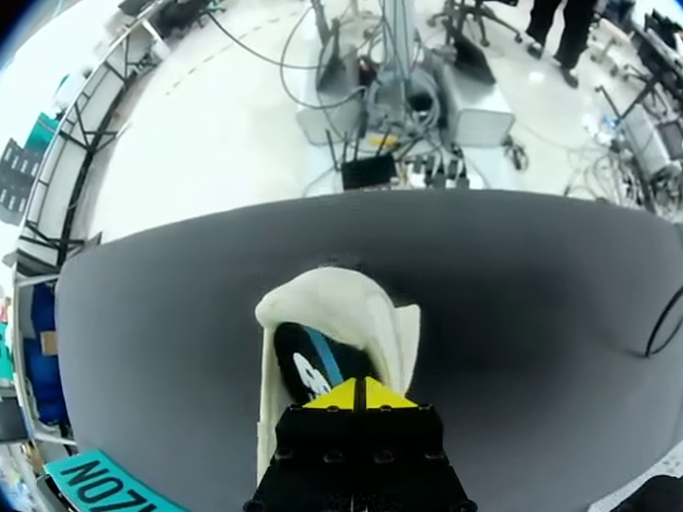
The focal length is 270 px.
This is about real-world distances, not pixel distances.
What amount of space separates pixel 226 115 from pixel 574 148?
6.516 feet

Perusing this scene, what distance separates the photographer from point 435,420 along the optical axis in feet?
0.242

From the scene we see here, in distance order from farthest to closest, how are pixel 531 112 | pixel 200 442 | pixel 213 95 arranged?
pixel 213 95
pixel 531 112
pixel 200 442

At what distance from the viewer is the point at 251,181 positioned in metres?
1.162

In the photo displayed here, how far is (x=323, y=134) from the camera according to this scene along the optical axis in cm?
93.1

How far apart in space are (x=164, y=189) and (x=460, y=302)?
170.9 centimetres

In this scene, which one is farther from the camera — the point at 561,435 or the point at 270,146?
the point at 270,146

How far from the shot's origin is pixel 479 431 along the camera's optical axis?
16.8cm

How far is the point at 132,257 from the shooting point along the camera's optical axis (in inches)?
11.38

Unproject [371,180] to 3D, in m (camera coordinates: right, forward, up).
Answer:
(0.106, 0.936, 0.273)

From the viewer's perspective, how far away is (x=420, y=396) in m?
0.187

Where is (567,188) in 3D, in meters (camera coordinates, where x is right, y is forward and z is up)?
(1.046, 0.901, 0.352)

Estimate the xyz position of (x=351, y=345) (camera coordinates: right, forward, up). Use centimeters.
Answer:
(0.4, 12.2, -4.2)

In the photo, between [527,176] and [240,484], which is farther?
[527,176]

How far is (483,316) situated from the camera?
19.1 centimetres

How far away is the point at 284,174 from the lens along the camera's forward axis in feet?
3.665

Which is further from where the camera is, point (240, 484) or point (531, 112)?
point (531, 112)

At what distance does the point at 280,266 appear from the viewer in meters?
0.236

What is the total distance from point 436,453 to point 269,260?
0.687 ft

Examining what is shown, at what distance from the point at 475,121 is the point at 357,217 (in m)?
0.820

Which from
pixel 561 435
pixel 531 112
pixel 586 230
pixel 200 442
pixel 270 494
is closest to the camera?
pixel 270 494

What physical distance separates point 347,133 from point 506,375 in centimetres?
92.1

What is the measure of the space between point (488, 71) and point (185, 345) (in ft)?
3.538
